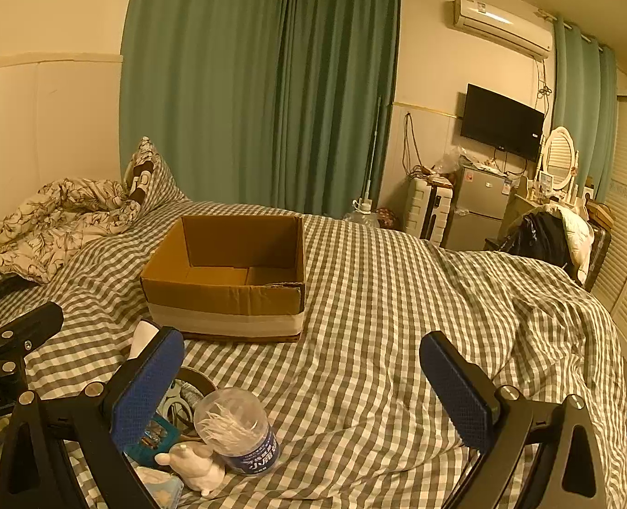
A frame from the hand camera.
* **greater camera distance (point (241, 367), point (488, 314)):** Point (488, 314).
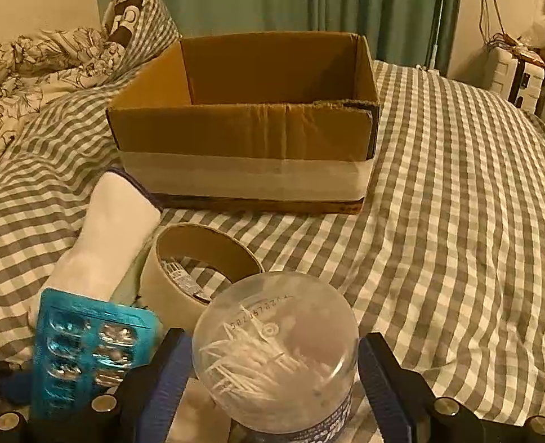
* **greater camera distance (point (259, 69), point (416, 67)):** Point (416, 67).
